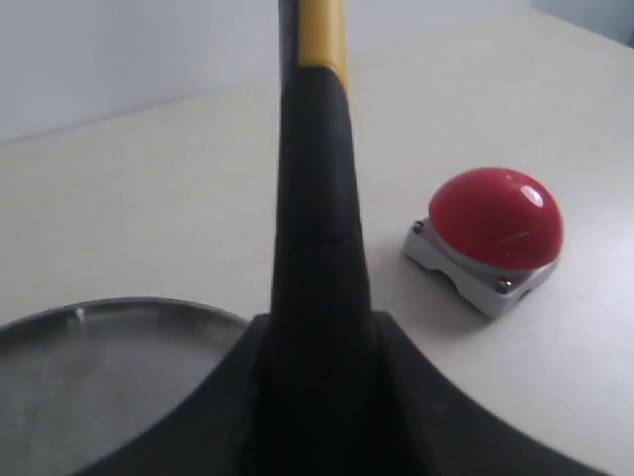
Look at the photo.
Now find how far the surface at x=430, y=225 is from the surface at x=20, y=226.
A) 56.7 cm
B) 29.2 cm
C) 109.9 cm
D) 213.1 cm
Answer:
B) 29.2 cm
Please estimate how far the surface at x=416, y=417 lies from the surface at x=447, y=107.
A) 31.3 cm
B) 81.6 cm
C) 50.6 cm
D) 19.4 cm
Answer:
C) 50.6 cm
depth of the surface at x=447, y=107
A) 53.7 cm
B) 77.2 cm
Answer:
A) 53.7 cm
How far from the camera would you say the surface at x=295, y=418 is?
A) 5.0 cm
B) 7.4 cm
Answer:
B) 7.4 cm
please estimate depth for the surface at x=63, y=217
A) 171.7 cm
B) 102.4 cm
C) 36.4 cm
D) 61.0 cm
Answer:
C) 36.4 cm
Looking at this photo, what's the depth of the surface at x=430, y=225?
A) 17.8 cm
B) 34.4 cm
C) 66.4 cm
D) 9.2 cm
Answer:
B) 34.4 cm
